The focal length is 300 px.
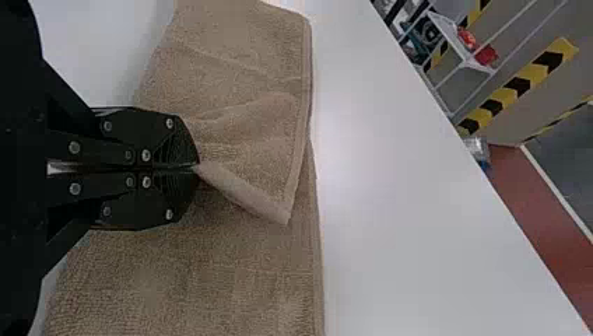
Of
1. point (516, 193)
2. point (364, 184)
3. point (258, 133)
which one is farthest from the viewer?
point (516, 193)

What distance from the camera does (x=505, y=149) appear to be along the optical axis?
2.45m

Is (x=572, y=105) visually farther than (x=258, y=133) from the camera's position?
Yes

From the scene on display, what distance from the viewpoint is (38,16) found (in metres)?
0.28

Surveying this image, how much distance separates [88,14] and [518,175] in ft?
8.86

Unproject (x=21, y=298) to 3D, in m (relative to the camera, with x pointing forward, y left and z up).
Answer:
(0.093, 0.086, -0.040)

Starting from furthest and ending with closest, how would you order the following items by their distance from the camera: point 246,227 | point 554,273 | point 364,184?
point 554,273 > point 364,184 > point 246,227

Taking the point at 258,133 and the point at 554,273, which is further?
the point at 554,273

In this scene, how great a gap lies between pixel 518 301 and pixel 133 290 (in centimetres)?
36.8

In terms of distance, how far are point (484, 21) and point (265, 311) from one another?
249.5 centimetres

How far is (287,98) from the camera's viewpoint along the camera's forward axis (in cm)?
33.1

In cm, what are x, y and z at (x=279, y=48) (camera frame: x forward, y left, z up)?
(38.2, 2.8, 14.9)

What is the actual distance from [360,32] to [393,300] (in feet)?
1.52

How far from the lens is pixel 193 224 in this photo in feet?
0.73

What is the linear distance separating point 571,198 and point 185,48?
122.50 inches

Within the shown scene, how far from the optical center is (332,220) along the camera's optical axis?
282 mm

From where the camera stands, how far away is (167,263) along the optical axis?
7.97 inches

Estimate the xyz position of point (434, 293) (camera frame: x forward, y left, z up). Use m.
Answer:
(0.282, -0.125, -0.118)

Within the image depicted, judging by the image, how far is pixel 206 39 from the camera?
33.8cm

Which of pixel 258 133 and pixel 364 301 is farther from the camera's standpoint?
pixel 258 133

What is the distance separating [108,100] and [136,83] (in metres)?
0.03

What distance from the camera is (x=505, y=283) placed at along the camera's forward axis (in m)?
0.33

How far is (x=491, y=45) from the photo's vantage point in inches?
78.44
